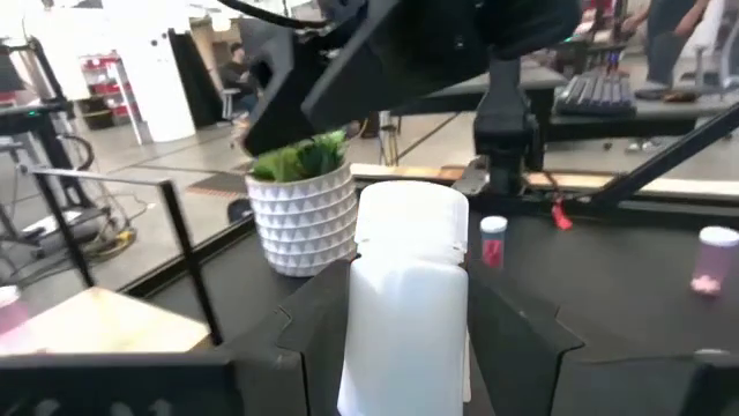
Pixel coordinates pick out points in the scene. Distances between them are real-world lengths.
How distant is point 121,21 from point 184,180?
236.9cm

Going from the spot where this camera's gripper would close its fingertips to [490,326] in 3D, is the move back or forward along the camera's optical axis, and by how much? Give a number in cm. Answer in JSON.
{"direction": "back", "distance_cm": 2.4}

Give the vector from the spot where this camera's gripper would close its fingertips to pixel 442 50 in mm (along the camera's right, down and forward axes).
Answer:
(19, -86, 46)

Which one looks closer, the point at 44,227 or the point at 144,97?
the point at 44,227

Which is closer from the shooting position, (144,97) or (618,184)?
(618,184)

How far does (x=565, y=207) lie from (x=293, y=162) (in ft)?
1.259

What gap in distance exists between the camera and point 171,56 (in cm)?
477.5

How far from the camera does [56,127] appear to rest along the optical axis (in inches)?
107.51

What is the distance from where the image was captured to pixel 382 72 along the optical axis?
14.6cm

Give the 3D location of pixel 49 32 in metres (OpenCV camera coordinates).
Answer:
(-3.602, -1.983, 4.123)

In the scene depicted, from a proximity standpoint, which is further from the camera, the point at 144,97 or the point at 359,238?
the point at 144,97

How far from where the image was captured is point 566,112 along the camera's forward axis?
833mm

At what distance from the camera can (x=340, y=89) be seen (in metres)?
0.140

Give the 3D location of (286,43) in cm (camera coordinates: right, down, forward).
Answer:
(-4.6, -9.0, 19.9)

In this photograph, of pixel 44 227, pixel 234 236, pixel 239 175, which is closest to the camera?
pixel 234 236

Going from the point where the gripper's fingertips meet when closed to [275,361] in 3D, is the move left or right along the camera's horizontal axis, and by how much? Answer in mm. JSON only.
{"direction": "left", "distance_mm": 23}

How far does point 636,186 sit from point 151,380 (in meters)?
0.582

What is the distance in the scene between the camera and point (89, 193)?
312.0cm

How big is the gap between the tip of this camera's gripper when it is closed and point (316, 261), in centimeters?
35.7

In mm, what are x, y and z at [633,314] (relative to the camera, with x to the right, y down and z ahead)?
(243, 97, 346)

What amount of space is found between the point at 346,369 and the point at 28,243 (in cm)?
347.9

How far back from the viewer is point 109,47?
4.444m

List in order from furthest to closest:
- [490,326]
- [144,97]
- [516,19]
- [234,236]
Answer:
[144,97]
[234,236]
[516,19]
[490,326]

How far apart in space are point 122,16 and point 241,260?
5.359 metres

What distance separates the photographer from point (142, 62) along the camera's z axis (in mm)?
4670

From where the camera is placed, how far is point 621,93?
0.838 metres

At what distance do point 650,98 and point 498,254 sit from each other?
2.399 feet
